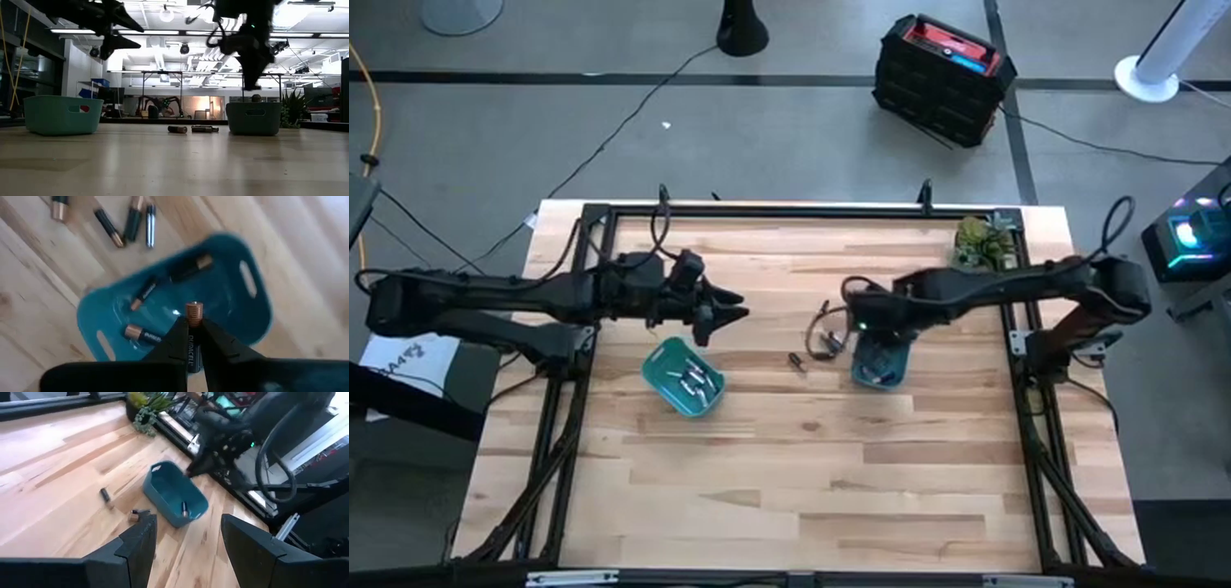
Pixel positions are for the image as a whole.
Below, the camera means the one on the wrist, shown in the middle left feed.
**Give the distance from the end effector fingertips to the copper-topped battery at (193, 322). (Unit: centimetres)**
Approximately 1.3 centimetres.

